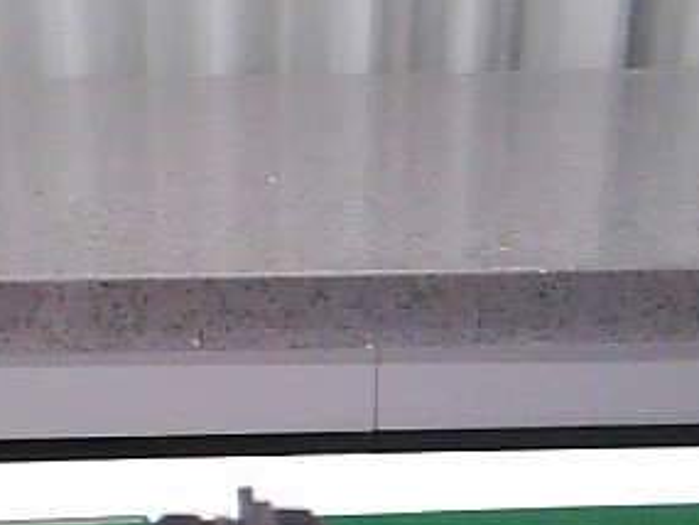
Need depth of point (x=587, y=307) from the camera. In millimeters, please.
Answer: 583 mm.
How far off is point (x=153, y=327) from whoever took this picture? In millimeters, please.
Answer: 566 mm.
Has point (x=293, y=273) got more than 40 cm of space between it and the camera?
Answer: Yes.
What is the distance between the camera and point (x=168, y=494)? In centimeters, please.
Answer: 55.4 cm.
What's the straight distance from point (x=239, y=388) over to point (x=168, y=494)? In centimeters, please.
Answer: 6.5 cm.
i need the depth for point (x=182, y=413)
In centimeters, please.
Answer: 59.0 cm.
